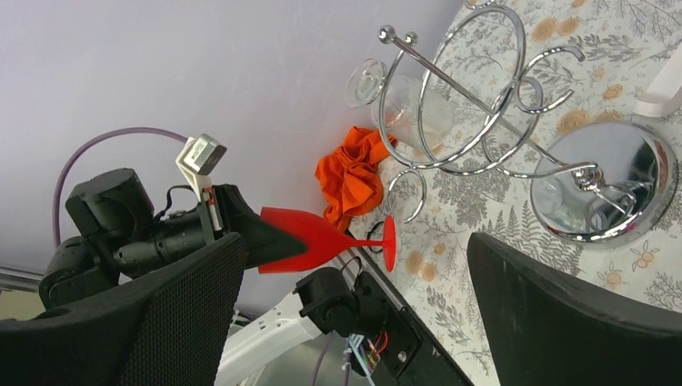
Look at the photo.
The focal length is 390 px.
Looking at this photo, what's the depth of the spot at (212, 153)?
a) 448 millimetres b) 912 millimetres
a

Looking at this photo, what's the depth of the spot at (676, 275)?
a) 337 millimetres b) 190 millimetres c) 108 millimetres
a

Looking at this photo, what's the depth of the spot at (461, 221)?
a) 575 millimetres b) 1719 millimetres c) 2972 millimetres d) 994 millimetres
a

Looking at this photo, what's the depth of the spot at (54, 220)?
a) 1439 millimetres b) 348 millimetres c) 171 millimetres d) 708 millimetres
d

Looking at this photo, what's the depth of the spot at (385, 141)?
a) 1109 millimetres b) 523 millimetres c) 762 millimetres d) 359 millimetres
d

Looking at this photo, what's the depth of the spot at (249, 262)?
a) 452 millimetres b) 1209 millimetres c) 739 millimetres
a

